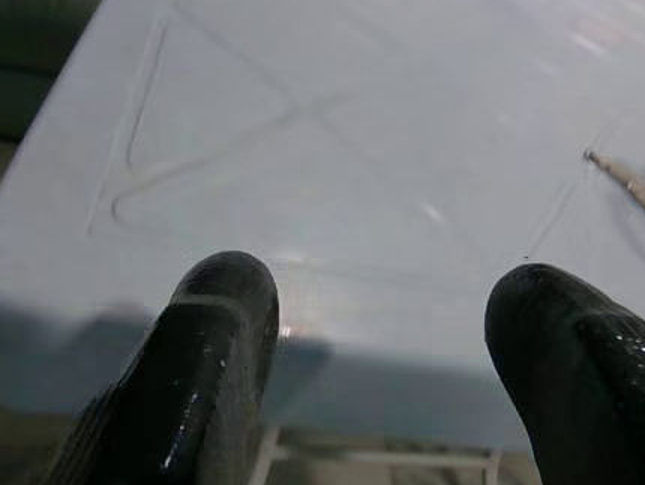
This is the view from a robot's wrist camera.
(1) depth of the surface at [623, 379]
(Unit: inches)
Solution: The camera is 2.6 in from the surface at [623, 379].
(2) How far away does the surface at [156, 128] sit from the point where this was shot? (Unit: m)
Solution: Roughly 0.225 m from the viewpoint.
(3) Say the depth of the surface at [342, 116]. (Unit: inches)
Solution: Close to 10.9 in.
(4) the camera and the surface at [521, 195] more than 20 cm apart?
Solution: Yes.
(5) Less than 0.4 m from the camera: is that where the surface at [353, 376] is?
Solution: Yes.
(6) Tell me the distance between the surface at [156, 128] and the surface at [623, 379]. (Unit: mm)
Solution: It's about 193 mm.
